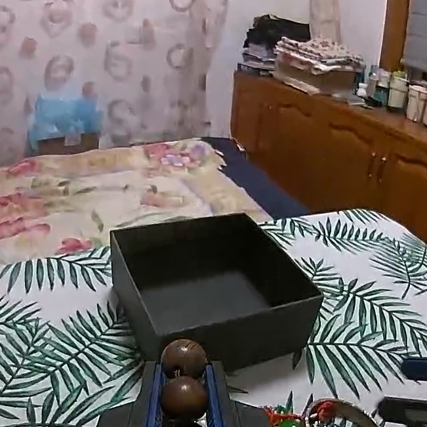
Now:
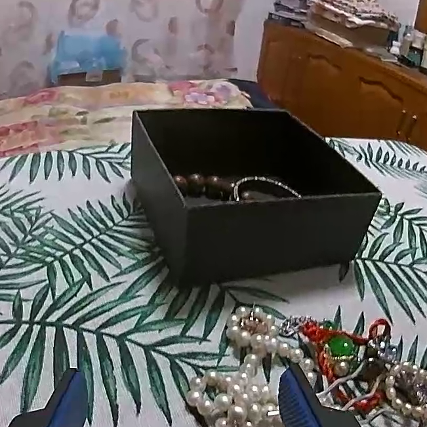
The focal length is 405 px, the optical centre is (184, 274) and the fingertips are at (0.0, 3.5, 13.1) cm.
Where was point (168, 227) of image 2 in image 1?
[145, 340]
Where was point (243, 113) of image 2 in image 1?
[206, 220]
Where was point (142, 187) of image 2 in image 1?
[122, 296]
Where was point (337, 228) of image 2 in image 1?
[287, 329]
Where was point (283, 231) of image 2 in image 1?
[240, 337]
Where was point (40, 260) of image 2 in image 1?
[44, 370]
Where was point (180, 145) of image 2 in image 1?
[150, 253]
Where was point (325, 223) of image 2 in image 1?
[276, 327]
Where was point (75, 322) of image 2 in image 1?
[78, 423]
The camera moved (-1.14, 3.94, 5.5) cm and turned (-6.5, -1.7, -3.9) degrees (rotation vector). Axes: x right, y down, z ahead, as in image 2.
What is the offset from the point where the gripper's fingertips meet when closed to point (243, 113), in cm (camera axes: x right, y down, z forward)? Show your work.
In image 1: (206, 220)
Lens distortion: too large to triangulate
Estimated depth ≈ 29.4 cm
Right of the camera ≈ 4.6 cm
Down from the camera ≈ -12.5 cm
Offset = (right, down, depth) − fingertips = (4.6, -12.5, 29.4) − (0.0, 3.5, 13.1) = (4.6, -16.0, 16.3) cm
Between the fingers? no
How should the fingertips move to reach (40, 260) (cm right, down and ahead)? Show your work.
In image 1: (44, 370)
Lens distortion: too large to triangulate
Estimated depth ≈ 23.3 cm
Right of the camera ≈ -8.7 cm
Down from the camera ≈ -0.8 cm
Offset = (right, down, depth) − fingertips = (-8.7, -0.8, 23.3) − (0.0, 3.5, 13.1) = (-8.7, -4.3, 10.2) cm
Between the fingers? no
